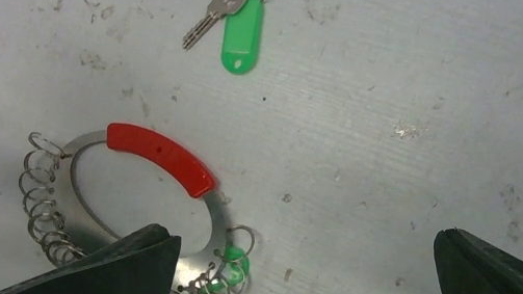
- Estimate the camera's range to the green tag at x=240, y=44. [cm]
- 26.5 cm.
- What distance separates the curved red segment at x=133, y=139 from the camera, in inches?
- About 10.9 in.
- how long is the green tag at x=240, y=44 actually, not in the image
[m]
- 0.042 m end to end.
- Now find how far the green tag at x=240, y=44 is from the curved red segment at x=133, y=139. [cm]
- 8.8 cm
